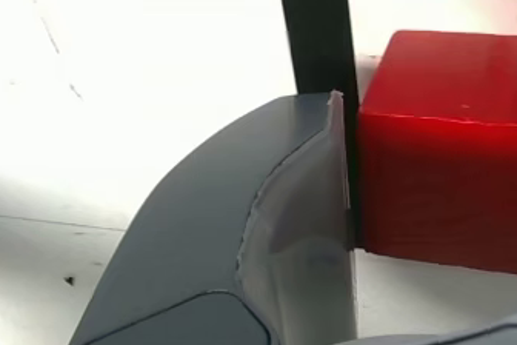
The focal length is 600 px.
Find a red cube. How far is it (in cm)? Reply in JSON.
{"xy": [460, 111], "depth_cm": 11.7}
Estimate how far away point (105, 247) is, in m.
0.238
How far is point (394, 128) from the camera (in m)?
0.119
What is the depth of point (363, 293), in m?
0.213
